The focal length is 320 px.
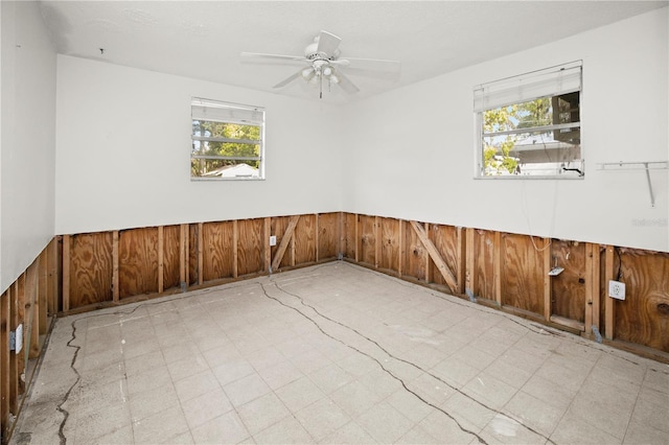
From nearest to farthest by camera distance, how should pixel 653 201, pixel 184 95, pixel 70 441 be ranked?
pixel 70 441
pixel 653 201
pixel 184 95

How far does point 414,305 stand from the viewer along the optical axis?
12.5ft

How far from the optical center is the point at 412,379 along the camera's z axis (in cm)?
237

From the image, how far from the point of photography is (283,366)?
2.54 metres

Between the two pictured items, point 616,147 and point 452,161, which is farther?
point 452,161

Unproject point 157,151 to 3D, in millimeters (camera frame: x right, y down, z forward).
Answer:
(-2228, -887, 4035)

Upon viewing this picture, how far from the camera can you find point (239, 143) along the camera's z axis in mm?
4742

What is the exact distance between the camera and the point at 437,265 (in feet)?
14.3

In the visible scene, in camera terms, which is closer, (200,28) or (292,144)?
(200,28)

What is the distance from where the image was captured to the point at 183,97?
417 cm

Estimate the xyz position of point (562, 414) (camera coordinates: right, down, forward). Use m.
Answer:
(1.43, 1.20, 2.01)

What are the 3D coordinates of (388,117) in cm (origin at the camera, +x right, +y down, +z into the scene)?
(83, -162, 494)

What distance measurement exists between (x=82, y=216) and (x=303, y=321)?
274cm

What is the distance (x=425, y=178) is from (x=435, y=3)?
2.25 metres

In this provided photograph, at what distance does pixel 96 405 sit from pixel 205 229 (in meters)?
2.65

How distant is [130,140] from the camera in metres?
3.83

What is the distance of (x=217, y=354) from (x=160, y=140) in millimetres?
2806

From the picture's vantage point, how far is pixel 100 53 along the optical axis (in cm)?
341

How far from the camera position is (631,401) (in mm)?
2125

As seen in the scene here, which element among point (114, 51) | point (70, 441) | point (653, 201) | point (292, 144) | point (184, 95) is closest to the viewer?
point (70, 441)

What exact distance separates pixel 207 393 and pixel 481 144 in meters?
3.77

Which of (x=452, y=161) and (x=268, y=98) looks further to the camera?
(x=268, y=98)

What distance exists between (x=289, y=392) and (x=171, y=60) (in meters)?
3.64
